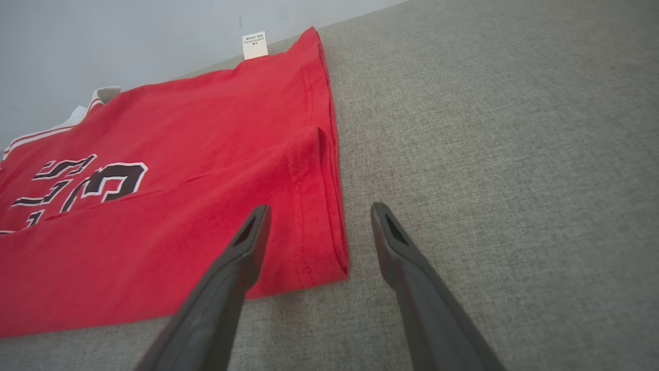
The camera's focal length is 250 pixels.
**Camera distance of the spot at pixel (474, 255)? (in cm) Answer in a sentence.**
Looking through the camera, the spot at pixel (474, 255) is about 9.9 cm away.

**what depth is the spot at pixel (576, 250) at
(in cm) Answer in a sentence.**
The spot at pixel (576, 250) is at a depth of 9.1 cm.

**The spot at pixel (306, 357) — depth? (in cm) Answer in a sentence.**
The image puts the spot at pixel (306, 357) at a depth of 9.5 cm.

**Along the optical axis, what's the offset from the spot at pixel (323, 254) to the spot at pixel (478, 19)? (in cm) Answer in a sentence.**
The difference in camera distance, the spot at pixel (478, 19) minus the spot at pixel (323, 254), is 8.9 cm.

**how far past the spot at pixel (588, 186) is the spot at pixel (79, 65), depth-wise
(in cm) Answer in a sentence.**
From the viewpoint, the spot at pixel (79, 65) is farther than the spot at pixel (588, 186) by approximately 32.9 cm.

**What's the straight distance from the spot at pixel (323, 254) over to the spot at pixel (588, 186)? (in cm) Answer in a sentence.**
As the crow flies, the spot at pixel (323, 254) to the spot at pixel (588, 186) is 11.6 cm.

